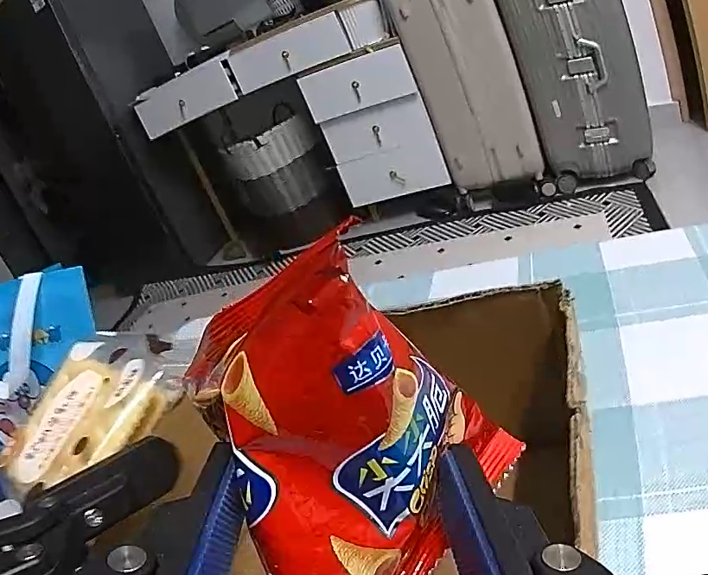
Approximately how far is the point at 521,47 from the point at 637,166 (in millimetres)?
510

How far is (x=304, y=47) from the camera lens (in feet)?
5.045

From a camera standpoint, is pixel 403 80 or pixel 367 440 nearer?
pixel 367 440

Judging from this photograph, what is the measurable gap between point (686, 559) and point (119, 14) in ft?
7.534

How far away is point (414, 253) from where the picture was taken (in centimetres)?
158.8

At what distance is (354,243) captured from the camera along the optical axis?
1790mm

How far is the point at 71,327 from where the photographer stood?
0.532 m

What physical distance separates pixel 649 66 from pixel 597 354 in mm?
1935

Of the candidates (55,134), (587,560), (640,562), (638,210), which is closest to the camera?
(587,560)

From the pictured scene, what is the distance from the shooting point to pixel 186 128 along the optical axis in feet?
6.118

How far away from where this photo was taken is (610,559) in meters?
0.191

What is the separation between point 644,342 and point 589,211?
125.5cm

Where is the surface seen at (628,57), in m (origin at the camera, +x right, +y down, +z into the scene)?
(0.792, -0.679, 1.285)

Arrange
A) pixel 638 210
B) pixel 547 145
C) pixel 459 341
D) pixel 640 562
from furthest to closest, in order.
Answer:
pixel 547 145 → pixel 638 210 → pixel 459 341 → pixel 640 562

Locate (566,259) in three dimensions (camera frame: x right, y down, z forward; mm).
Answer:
(173, -25, 408)

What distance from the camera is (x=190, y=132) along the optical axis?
187.0 centimetres

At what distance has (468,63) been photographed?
1.448 m

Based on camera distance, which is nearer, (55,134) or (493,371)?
(493,371)

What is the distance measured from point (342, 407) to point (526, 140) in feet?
5.251

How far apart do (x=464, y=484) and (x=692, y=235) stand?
37.9 centimetres

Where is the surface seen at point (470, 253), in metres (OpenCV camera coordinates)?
(0.327, -0.098, 1.465)

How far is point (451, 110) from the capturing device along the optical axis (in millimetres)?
1547

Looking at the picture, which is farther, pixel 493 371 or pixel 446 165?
pixel 446 165
